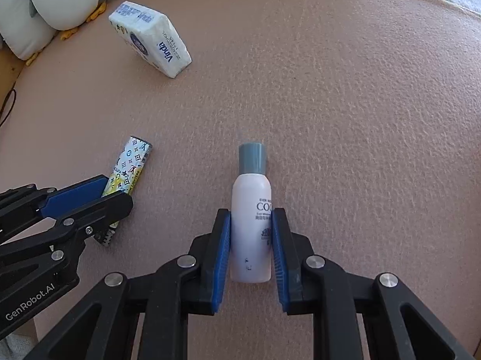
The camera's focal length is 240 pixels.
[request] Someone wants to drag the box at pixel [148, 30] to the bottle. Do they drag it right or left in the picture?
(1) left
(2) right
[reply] 2
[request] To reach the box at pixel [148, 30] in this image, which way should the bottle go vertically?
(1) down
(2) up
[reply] 2
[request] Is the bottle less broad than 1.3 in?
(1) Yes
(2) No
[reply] 1
